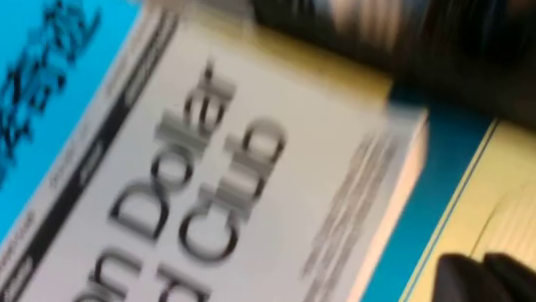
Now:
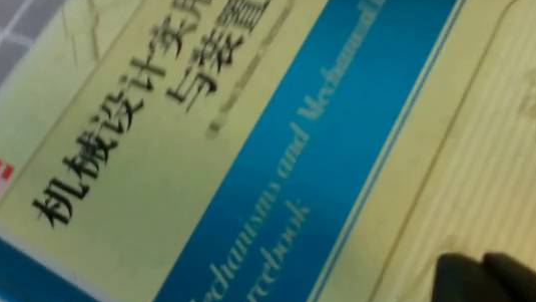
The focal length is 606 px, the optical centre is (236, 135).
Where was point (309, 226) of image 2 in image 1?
out of view
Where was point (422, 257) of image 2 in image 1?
out of view
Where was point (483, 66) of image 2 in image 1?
hidden
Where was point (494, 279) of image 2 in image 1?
on the gripper
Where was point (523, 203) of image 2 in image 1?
out of view
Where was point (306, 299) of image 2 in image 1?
out of view
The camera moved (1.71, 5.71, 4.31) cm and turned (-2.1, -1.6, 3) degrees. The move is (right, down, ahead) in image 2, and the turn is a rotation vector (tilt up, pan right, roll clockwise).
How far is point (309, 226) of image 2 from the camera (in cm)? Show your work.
In image 1: out of view, so can't triangulate
Depth by eye ≈ 18.4 cm
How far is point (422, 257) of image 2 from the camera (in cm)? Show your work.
In image 1: out of view, so can't triangulate
Depth by eye ≈ 17.0 cm
